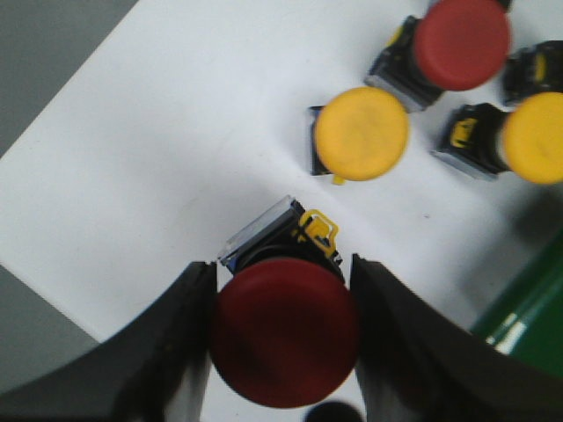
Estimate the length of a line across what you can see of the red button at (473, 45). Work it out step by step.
Real span ≈ 3.8 cm
Edges: (414, 45), (508, 45)
Span in pixels = 508 - 414 = 94 px
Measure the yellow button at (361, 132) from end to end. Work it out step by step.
Real span ≈ 3.6 cm
Edges: (361, 87), (361, 179)
Span in pixels = 179 - 87 = 92 px
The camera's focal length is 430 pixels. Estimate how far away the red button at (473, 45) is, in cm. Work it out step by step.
Depth = focal length · real span / span in pixels = 430 · 3.8 / 94 = 17.4 cm
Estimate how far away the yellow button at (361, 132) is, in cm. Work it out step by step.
Depth = focal length · real span / span in pixels = 430 · 3.6 / 92 = 16.8 cm
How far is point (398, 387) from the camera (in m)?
0.07
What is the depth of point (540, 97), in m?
0.18
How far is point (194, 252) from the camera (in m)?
0.25
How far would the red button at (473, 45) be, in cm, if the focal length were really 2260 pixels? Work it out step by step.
Depth = focal length · real span / span in pixels = 2260 · 3.8 / 94 = 91.4 cm
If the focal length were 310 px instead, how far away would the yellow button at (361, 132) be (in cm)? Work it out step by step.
Depth = focal length · real span / span in pixels = 310 · 3.6 / 92 = 12.1 cm
